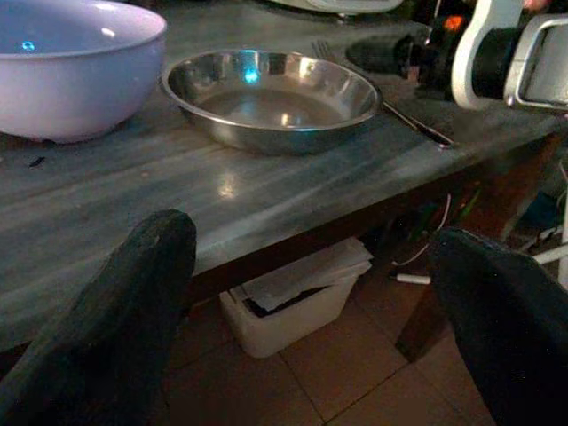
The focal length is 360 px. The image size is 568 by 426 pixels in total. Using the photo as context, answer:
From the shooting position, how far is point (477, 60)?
243 millimetres

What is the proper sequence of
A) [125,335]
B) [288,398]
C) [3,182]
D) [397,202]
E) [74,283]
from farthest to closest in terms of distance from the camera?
[288,398], [397,202], [3,182], [74,283], [125,335]

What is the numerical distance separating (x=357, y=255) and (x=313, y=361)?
28.6cm

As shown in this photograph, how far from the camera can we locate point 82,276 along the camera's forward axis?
149 mm

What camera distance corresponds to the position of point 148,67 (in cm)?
20.5

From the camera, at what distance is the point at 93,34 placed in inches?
10.17

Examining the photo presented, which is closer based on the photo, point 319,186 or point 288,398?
point 319,186

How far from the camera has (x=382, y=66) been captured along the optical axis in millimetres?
298

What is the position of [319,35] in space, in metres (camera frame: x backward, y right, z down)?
(-0.468, 0.041, -0.230)

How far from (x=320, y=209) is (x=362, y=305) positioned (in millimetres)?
873

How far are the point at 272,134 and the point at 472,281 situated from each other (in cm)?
16.3

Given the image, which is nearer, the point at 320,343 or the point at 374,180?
the point at 374,180

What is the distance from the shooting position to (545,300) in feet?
0.214

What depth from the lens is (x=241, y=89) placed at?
0.297 meters

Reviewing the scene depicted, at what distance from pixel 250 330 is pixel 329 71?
0.637 metres

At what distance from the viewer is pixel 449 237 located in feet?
0.315

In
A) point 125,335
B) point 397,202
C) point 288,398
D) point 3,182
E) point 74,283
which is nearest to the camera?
point 125,335

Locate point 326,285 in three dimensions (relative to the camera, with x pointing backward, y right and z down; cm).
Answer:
(-80.8, 8.5, 16.4)

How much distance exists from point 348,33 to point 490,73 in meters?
0.294

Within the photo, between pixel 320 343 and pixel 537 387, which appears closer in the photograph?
pixel 537 387

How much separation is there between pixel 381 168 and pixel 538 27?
0.402 feet

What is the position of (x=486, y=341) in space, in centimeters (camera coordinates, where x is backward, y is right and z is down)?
(-7.5, 4.1, 2.7)

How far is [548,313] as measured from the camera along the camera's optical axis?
6.3 centimetres
